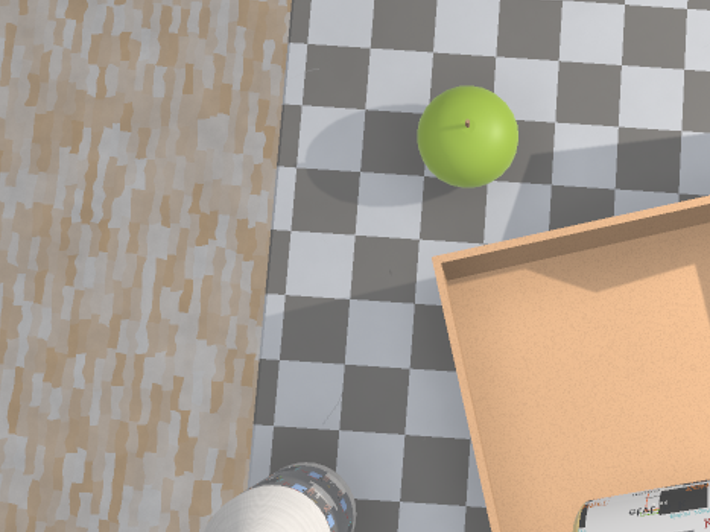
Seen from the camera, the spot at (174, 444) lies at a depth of 1.22 m.
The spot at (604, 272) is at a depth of 0.57 m.
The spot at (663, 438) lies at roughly 0.55 m from the camera.
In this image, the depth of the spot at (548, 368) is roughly 0.57 m.
